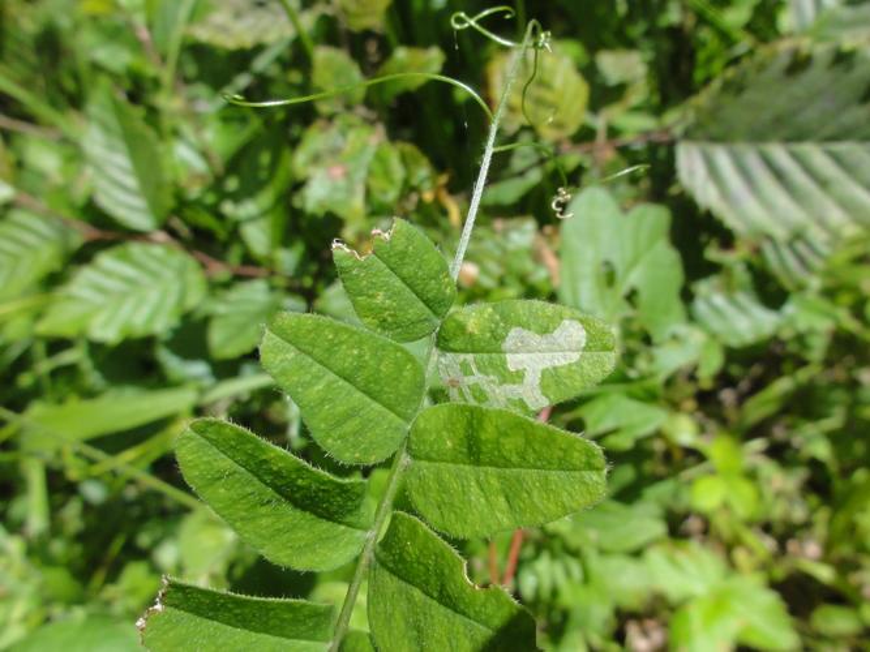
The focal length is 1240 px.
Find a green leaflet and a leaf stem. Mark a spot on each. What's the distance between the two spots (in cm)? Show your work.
Green leaflet: at (497, 471), depth ≈ 13.0 cm
Leaf stem: at (402, 449), depth ≈ 14.1 cm
Gap in the image plane ≈ 1.0 cm
Depth gap = 14.1 − 13.0 = 1.1 cm
Straight-line distance = √(gap in the image plane² + depth gap²) = √(1.0² + 1.1²) = 1.5 cm
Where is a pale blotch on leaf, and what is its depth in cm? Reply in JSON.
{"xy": [517, 360], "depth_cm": 13.6}
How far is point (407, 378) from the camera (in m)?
0.139
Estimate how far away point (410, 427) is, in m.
0.140
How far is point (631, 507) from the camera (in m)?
0.211
